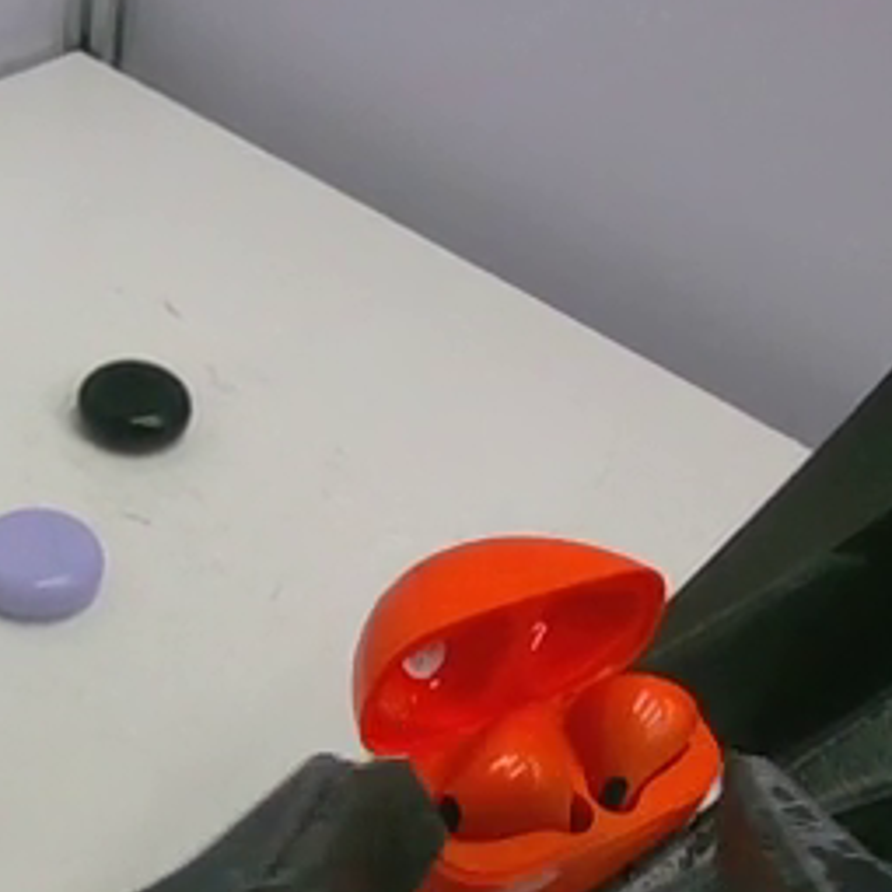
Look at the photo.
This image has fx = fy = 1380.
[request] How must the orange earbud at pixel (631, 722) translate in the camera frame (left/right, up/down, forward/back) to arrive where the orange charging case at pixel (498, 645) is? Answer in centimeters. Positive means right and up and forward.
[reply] (-1.6, +0.9, -0.3)
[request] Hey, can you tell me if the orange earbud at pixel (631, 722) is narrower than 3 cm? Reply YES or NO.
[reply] YES
